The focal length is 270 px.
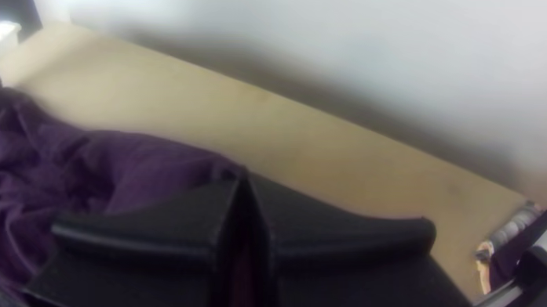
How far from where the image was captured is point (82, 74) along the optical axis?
13.64 inches

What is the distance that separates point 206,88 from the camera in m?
0.356

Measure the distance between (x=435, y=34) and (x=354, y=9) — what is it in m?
0.148

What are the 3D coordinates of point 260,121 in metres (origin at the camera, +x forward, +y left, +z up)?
(0.330, 0.016, 0.039)

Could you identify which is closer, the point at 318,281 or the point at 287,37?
the point at 318,281

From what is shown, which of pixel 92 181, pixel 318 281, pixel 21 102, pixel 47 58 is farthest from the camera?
pixel 47 58

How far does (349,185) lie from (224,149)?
14.6 centimetres

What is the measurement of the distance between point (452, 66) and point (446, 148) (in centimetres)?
20.9

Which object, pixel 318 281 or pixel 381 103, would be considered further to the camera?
pixel 381 103

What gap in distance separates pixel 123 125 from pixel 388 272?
33.8 centimetres

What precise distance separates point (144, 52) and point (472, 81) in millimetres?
590

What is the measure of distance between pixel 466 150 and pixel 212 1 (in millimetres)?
656

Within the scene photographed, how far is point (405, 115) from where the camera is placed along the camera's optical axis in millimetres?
510

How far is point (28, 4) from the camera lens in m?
0.852

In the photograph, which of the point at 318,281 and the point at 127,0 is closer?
the point at 318,281

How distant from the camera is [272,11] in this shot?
1.498 ft

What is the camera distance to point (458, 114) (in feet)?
1.472

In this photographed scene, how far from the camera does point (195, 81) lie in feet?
1.181

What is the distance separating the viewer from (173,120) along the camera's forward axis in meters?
0.316

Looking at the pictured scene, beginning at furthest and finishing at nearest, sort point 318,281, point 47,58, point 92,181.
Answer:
point 47,58 → point 92,181 → point 318,281

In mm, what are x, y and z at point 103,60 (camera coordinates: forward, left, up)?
(372, 287, 150)

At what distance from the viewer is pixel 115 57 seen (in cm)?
37.8

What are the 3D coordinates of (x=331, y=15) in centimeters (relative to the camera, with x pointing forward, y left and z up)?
(41.7, -10.6, 23.6)
